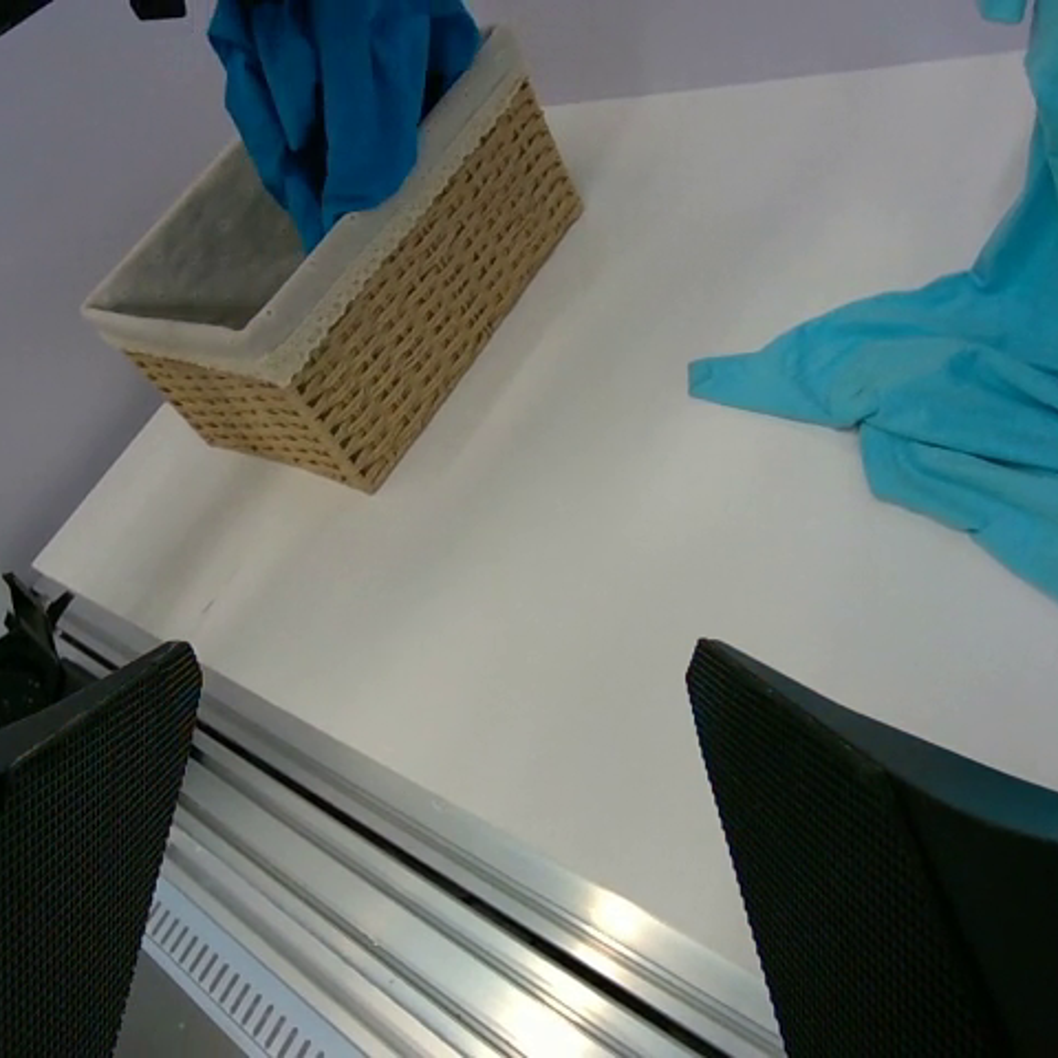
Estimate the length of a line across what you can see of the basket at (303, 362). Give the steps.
Real span ~ 42.5 cm
Edge pixels: (197, 431), (526, 78)
Apparent span = sqrt((526 - 197)**2 + (431 - 78)**2) = 483 px
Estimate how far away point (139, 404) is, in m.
0.969
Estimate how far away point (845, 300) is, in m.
0.587
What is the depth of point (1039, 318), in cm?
48.9
